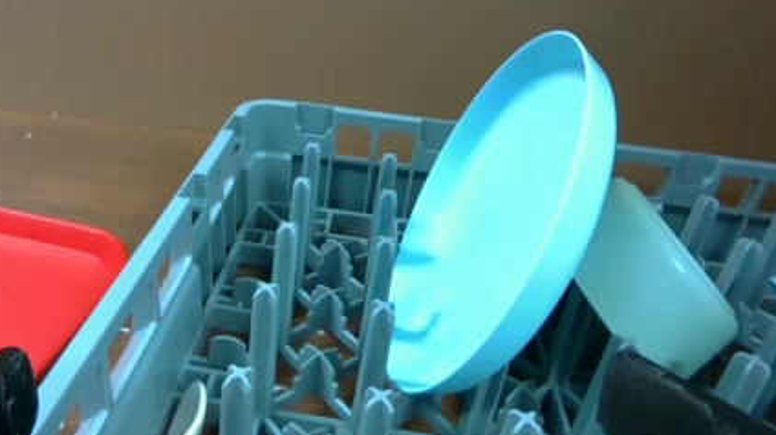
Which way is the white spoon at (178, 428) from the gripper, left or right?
left
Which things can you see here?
Rack, light blue dish, pale cup, red tray-like item, pale rounded utensil tip, dark gripper parts
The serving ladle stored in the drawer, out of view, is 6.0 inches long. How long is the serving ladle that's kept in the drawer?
The serving ladle in the drawer is 6.0 inches long.
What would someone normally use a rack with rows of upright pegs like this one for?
Holding dishes for washing or drying
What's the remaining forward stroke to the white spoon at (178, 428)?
about 12.9 centimetres
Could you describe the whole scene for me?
A blue-grey plastic rack with rows of pegs sits on a brown wooden surface, holding a light blue plate or shallow dish and a pale cup lying on its side. Part of a bright red item is visible to the left of the rack. Dark gripper parts poke in at the lower corners.
